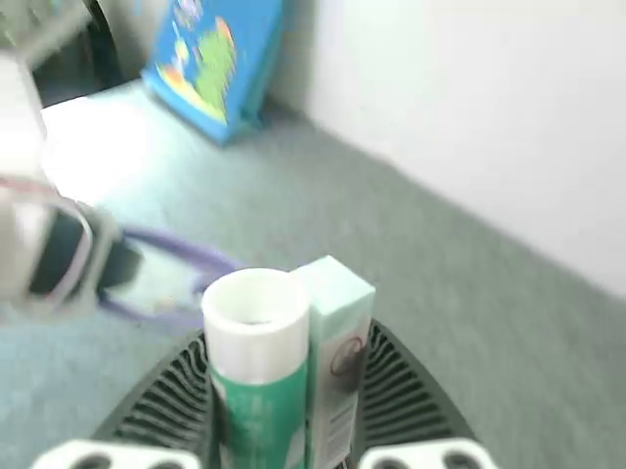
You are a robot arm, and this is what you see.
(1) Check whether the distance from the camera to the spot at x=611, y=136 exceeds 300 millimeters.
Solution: yes
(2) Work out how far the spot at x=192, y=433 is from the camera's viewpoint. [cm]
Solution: 8.1 centimeters
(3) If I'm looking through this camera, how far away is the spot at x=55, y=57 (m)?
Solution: 0.710 meters
